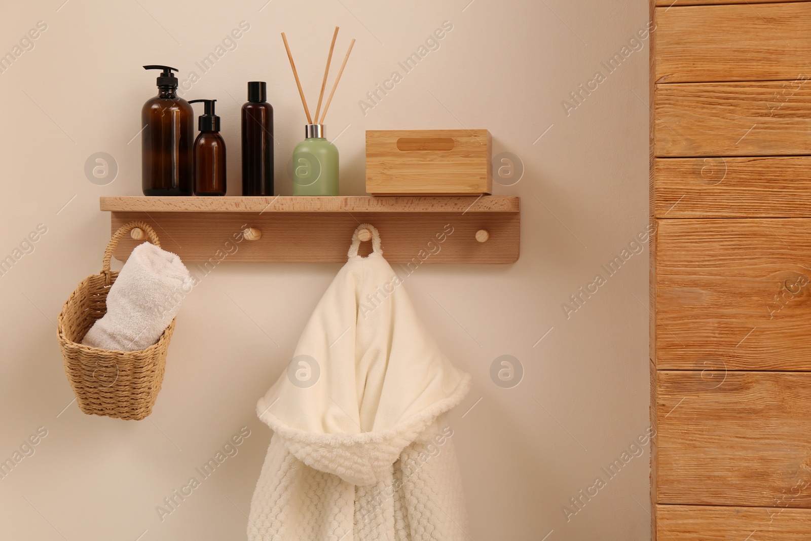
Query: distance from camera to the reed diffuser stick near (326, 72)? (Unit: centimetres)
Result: 114.7 cm
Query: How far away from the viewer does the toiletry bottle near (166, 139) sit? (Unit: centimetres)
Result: 115.7 cm
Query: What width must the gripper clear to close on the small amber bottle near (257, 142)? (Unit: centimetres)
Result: 4.6 cm
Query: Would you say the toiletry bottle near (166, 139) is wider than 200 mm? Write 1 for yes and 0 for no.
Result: 0
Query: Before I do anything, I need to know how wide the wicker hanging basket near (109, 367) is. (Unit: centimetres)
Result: 16.0 cm
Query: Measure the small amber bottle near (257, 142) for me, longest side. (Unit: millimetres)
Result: 176 mm
